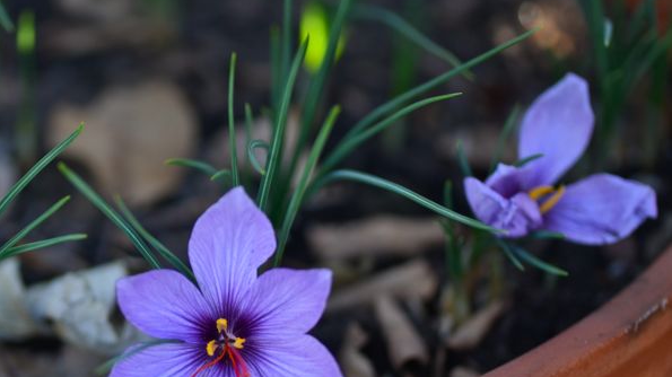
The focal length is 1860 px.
Comparing how far the dry brown leaf seen at x=41, y=310 and the purple petal seen at x=229, y=247 are from the camera, the nearer is the purple petal.
The distance from the camera to the purple crocus flower seen at x=226, y=334 is 15 inches.
From the camera's viewpoint, the farther of the red saffron thread seen at x=209, y=364 and pixel x=409, y=318 is pixel x=409, y=318.
From where the picture was taken, pixel x=124, y=12 is about 23 inches away.
Measured point to point, the dry brown leaf seen at x=41, y=310 and the red saffron thread seen at x=209, y=364 are 3 inches apart.
